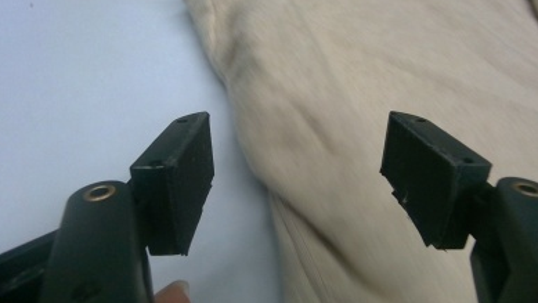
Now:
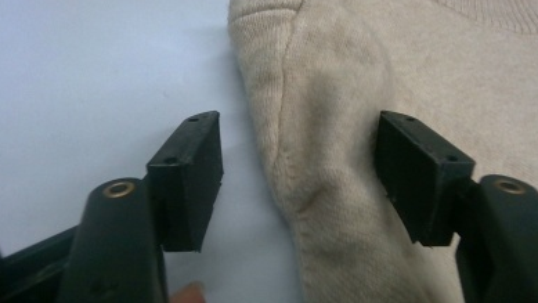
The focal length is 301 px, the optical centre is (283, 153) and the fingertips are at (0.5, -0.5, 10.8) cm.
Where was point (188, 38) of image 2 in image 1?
[152, 10]
